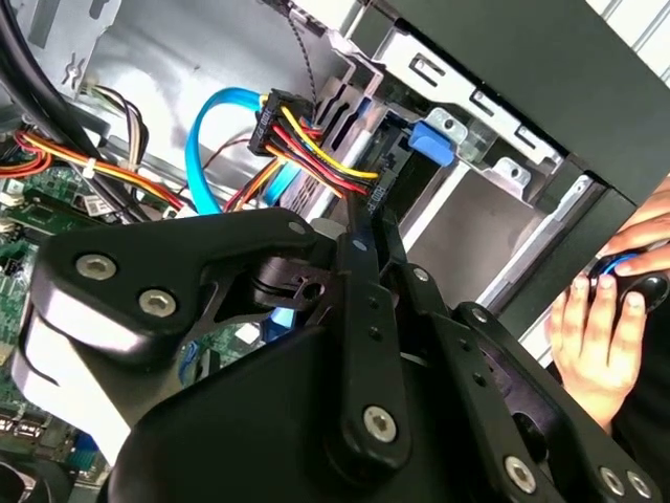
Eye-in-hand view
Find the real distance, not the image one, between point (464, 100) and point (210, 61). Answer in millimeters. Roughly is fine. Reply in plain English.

About 194 mm apart.

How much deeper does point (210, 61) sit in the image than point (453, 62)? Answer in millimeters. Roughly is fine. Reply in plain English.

By about 137 mm.

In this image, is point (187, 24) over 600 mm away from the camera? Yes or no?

No

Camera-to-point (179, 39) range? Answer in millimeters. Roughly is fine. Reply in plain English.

258 mm.

